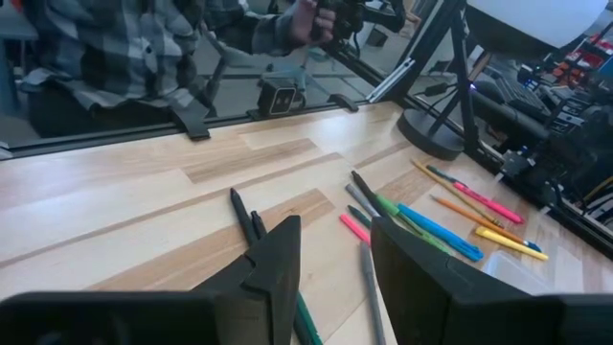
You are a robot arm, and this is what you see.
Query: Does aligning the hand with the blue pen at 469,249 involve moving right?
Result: yes
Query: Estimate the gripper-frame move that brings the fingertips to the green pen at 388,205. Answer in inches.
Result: It's 3.9 in to the right, 5.1 in down and 11.1 in forward in the gripper's frame.
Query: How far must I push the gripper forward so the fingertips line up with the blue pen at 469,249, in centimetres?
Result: 25.8 cm ahead.
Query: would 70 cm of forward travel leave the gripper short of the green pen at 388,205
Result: no
